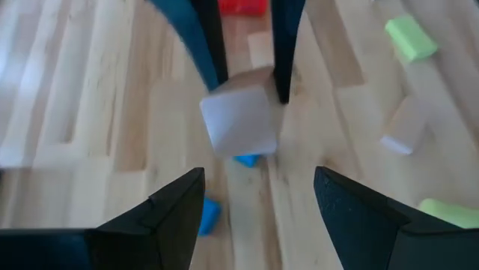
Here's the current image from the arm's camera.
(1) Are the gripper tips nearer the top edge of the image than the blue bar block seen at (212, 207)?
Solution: Yes
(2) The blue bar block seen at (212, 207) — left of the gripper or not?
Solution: Yes
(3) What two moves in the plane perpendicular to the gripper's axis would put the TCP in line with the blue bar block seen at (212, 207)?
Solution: 3.7 cm left and 7.8 cm down
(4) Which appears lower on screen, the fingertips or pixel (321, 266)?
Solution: Pixel (321, 266)
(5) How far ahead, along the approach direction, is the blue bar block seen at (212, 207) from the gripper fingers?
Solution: 8.7 cm
